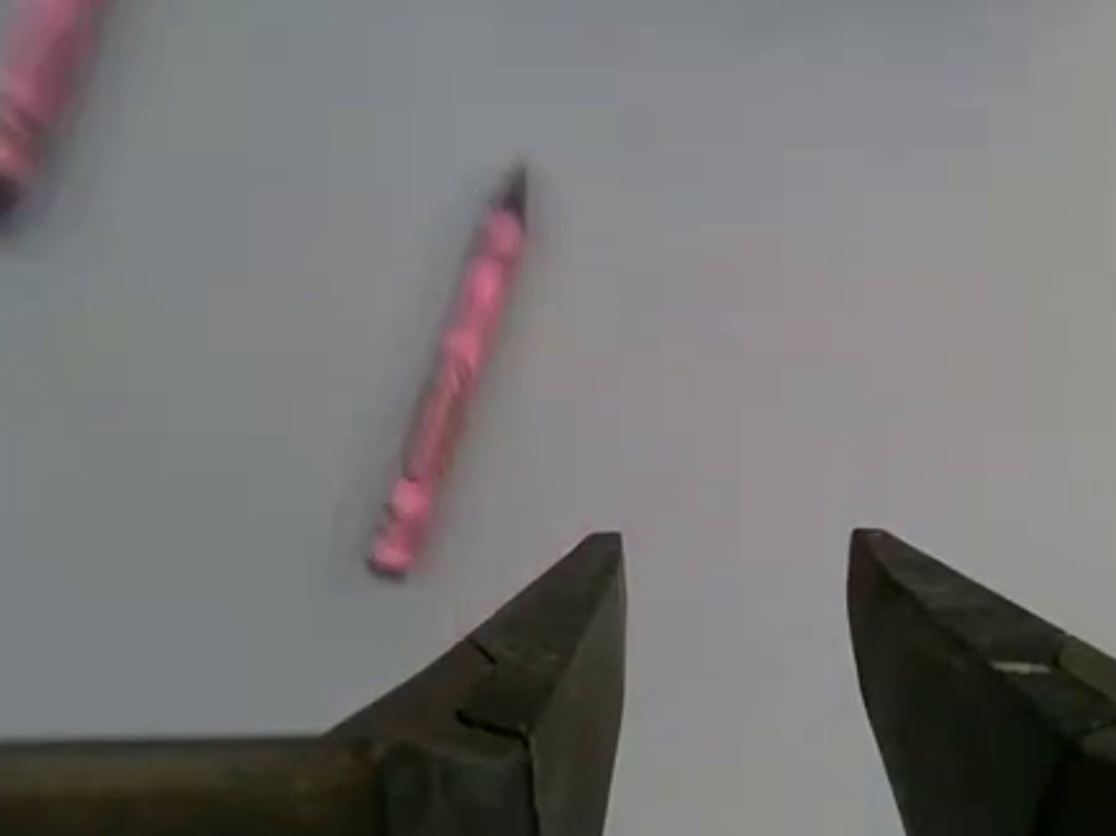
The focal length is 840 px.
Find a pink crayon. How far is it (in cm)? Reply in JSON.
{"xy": [496, 252], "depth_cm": 18.0}
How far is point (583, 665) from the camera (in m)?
0.075
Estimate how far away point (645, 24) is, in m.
0.191
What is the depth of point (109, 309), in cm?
15.4
